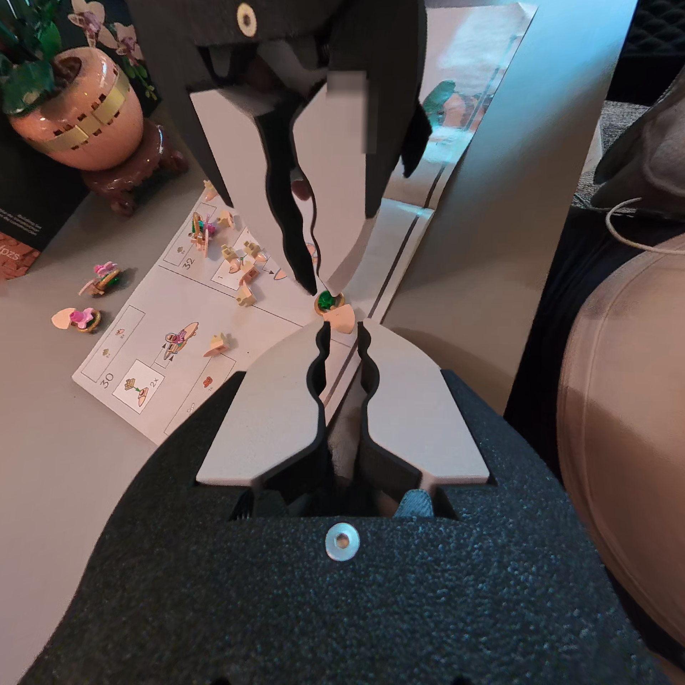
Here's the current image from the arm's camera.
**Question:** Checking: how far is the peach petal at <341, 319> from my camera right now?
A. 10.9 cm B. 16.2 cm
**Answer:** B

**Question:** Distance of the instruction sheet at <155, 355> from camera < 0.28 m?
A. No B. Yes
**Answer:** B

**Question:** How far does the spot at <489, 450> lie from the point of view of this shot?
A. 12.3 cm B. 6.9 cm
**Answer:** B

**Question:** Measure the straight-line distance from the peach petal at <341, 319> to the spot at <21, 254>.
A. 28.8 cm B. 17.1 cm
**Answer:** A

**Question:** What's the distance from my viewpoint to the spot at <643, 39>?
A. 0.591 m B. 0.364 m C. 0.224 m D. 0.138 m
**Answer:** C

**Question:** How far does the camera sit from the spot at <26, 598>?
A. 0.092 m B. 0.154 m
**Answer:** B

